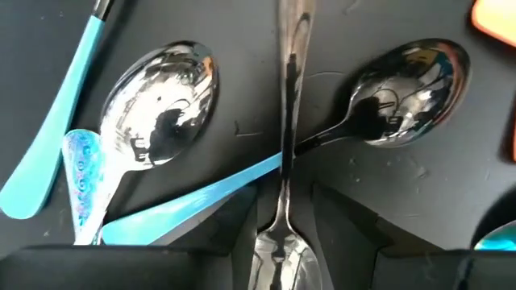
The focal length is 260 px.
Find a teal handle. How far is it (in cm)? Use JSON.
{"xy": [24, 193], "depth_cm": 11.3}
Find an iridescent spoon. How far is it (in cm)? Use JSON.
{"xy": [83, 156], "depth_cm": 10.6}
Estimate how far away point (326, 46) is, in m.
0.10
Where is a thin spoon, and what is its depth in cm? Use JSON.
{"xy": [158, 107], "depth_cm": 10.0}
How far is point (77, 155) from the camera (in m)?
0.11
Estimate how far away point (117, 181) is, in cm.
10.4
